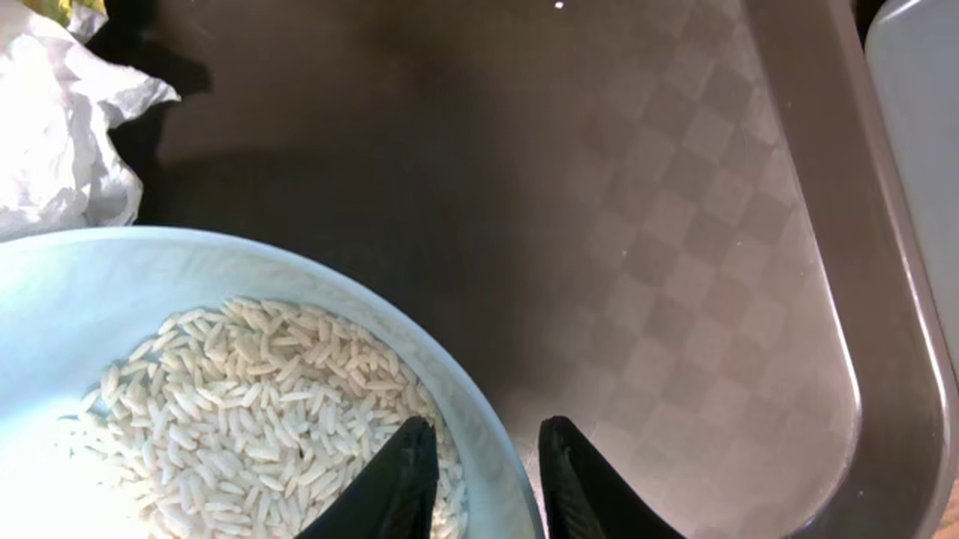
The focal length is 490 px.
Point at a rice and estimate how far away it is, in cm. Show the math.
Position in the image: (261, 397)
Edge pixels: (78, 417), (441, 419)
Apparent size = sqrt((441 - 78)^2 + (419 - 417)^2) = 363 px
True size: about 7.7 cm
Depth = focal length * true size / apparent size = 490 * 7.7 / 363 = 10.4 cm
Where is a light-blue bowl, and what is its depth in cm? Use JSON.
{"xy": [95, 283], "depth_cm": 9.2}
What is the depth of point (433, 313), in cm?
12.1
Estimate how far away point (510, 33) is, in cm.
12.3
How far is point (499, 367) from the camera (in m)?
0.12
